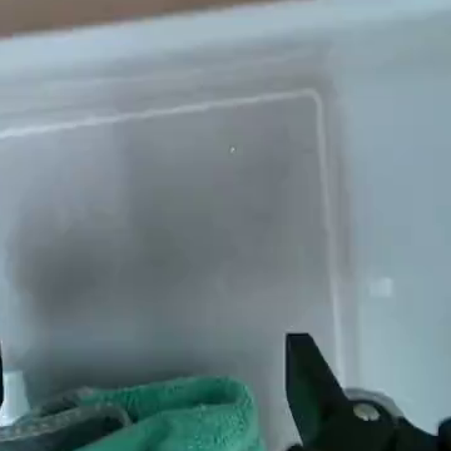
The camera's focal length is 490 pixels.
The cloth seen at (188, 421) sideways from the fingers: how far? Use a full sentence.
Centering the tool tip on the cloth seen at (188, 421) calls for a sideways translation of 1.3 cm right.
